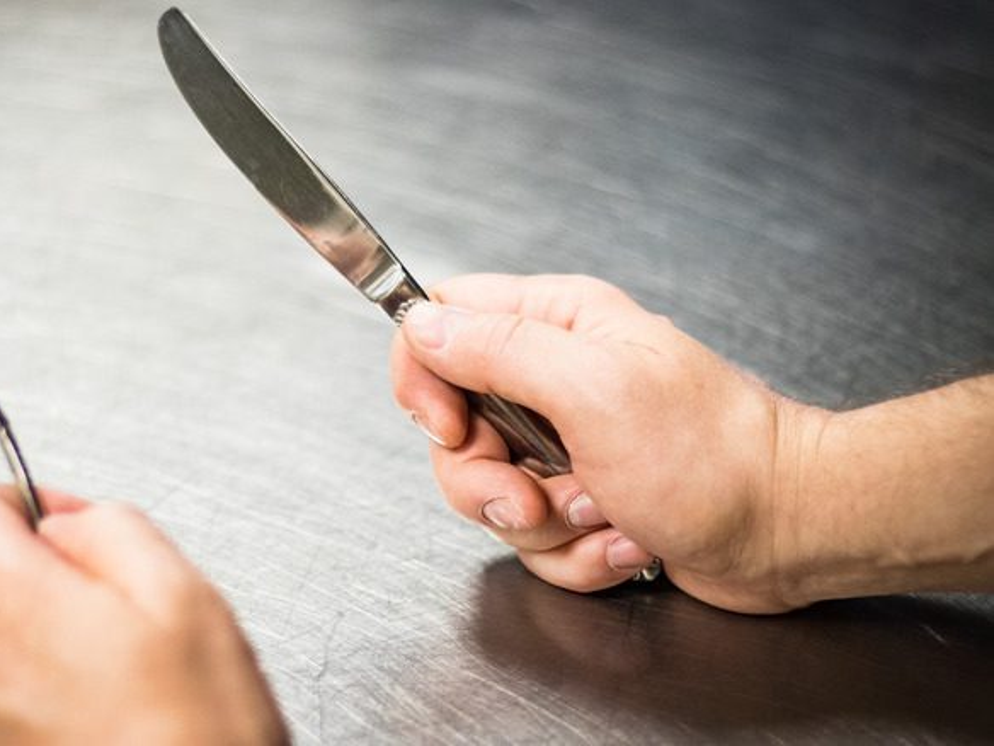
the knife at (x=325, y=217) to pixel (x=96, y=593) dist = 20.3 cm
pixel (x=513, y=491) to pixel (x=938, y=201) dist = 32.2 cm
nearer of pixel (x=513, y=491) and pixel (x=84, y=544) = Pixel (x=84, y=544)
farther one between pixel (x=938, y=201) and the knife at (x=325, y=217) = Pixel (x=938, y=201)
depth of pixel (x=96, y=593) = 56.2 cm
